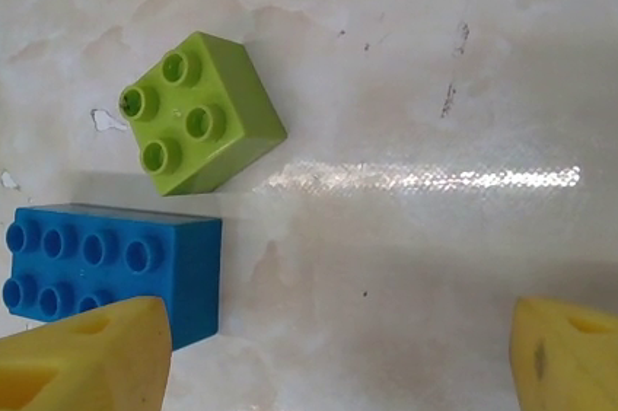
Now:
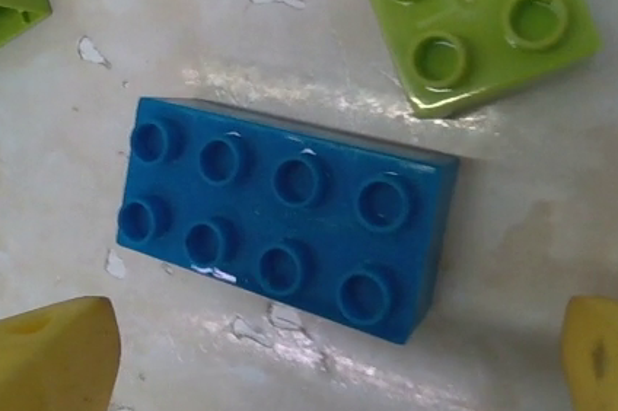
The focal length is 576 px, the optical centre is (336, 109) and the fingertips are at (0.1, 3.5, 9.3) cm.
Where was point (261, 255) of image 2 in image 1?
[80, 304]
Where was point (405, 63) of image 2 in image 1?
[146, 161]
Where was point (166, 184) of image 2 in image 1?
[29, 265]
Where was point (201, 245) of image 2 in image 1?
[49, 303]
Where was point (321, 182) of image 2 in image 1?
[107, 247]
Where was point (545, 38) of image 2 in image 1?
[204, 134]
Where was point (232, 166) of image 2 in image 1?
[60, 246]
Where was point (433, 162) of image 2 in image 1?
[181, 223]
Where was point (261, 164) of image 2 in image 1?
[79, 241]
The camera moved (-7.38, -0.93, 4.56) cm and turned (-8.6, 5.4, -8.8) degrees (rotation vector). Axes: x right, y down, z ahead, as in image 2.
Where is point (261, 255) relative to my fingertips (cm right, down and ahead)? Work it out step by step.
Same point in image 1: (80, 304)
Lens distortion: small
Without the rotation = (80, 304) rotated by (8.6, -5.4, 8.8) degrees = (1, 173)
Parallax in x = 1 - 261 = -260 px
Pixels from centre = 1 - 336 = -335 px
Depth = (focal length * move right - pixels from centre * move ahead) / parallax = (576 * (-7.38) - (-335) * 4.56) / (-260) = (-4250.88 - (-1527.6)) / (-260) = -2723.28 / (-260) = 10.5 cm
Right of the camera = (x - centre x) * depth / focal length = (261 - 336) * 10.5 / 576 = -1.4 cm
Down from the camera = (y - centre y) * depth / focal length = (255 - 109) * 10.5 / 576 = 2.7 cm
Offset = (right, down, depth) - fingertips = (-1.4, 2.7, 10.5) - (0.1, 3.5, 9.3) = (-1.5, -0.8, 1.2) cm
Would closing now pinch that exact spot? maybe
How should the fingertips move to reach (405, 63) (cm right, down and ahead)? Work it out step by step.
Same point in image 1: (146, 161)
Lens distortion: small
Without the rotation = (146, 161) rotated by (8.6, -5.4, 8.8) degrees = (84, 40)
Parallax in x = 84 - 405 = -321 px
Pixels from centre = 84 - 336 = -252 px
Depth = (focal length * move right - pixels from centre * move ahead) / parallax = (576 * (-7.38) - (-252) * 4.56) / (-321) = (-4250.88 - (-1149.12)) / (-321) = -3101.76 / (-321) = 9.7 cm
Right of the camera = (x - centre x) * depth / focal length = (405 - 336) * 9.7 / 576 = 1.2 cm
Down from the camera = (y - centre y) * depth / focal length = (63 - 109) * 9.7 / 576 = -0.8 cm
Offset = (right, down, depth) - fingertips = (1.2, -0.8, 9.7) - (0.1, 3.5, 9.3) = (1.1, -4.3, 0.4) cm
Would closing now pinch that exact spot? no
